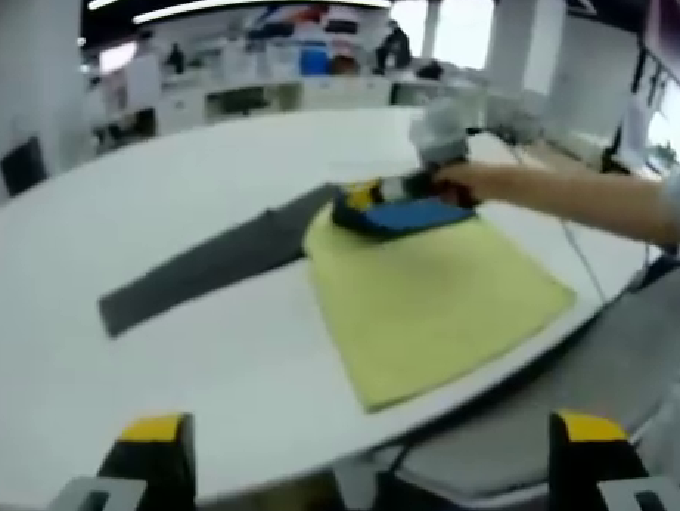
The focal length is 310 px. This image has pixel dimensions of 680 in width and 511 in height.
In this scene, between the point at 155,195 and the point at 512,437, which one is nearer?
the point at 512,437

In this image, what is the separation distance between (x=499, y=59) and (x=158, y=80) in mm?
4430

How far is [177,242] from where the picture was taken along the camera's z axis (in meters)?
0.472

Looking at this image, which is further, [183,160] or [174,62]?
[174,62]

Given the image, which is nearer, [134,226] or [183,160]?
[134,226]

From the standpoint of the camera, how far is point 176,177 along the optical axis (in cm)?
68.1

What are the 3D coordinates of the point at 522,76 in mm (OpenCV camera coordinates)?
(2464, -2620, 3340)

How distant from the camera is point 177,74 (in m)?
4.765

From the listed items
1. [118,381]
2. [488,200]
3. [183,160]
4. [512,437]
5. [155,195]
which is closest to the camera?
[512,437]

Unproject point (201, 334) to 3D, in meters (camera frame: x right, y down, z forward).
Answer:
(-0.164, 0.088, 0.333)

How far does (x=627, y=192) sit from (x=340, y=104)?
2556 millimetres

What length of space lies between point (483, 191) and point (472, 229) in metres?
0.181

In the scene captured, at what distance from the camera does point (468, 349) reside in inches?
12.63

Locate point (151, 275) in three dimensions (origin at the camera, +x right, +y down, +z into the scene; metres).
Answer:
(-0.284, 0.023, 0.408)

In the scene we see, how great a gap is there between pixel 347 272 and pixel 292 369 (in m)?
0.160

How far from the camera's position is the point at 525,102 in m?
3.081

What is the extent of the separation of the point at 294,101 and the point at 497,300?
8.696ft

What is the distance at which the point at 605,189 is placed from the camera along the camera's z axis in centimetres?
24.8

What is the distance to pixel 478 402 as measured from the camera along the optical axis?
0.945 feet

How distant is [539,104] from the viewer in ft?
10.289

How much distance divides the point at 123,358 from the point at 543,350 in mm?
517

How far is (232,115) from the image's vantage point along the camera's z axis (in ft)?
9.926

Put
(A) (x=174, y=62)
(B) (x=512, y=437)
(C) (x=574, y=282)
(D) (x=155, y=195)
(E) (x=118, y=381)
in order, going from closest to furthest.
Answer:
(B) (x=512, y=437) → (E) (x=118, y=381) → (C) (x=574, y=282) → (D) (x=155, y=195) → (A) (x=174, y=62)
